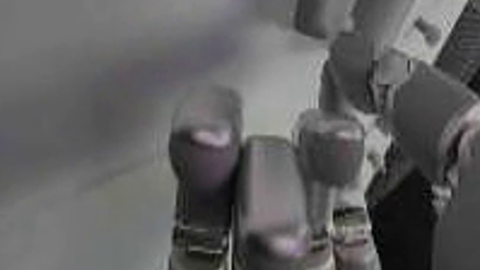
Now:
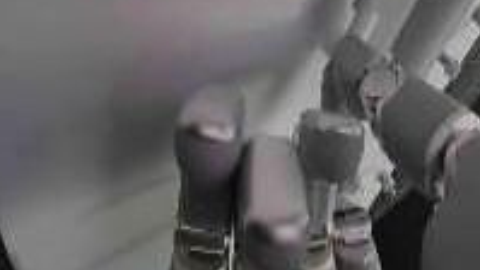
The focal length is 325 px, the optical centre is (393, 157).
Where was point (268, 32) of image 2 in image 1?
[229, 13]
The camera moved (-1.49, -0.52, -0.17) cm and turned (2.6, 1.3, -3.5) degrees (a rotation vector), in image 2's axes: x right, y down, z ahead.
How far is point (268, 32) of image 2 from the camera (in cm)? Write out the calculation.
Match in image 1: (229, 13)
Lens distortion: too large to triangulate
Depth by eye ≈ 10.5 cm
